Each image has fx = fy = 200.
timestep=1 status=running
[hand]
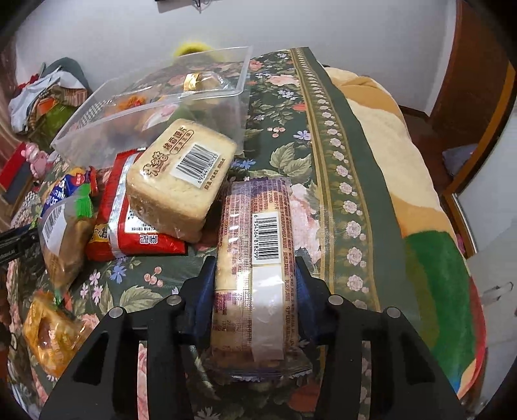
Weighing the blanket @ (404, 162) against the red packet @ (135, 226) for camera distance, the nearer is the red packet.
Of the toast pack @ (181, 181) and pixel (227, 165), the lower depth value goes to the toast pack @ (181, 181).
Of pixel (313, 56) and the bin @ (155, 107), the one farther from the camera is pixel (313, 56).
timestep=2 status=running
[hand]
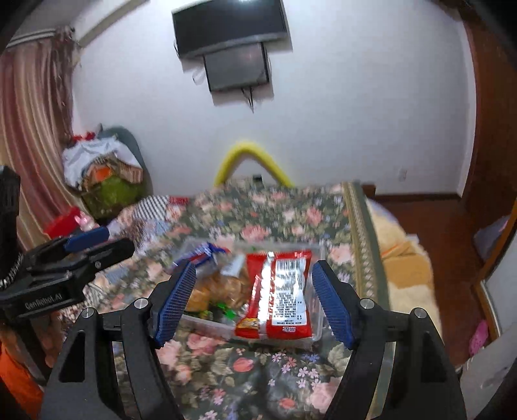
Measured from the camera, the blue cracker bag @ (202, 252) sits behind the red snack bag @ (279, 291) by 80 millimetres.
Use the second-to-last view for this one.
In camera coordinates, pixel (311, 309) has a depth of 73 millimetres.
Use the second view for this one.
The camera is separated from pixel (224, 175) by 1489 millimetres.
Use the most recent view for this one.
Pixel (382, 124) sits 1100 millimetres from the camera.
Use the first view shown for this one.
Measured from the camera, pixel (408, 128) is 1184 millimetres away.
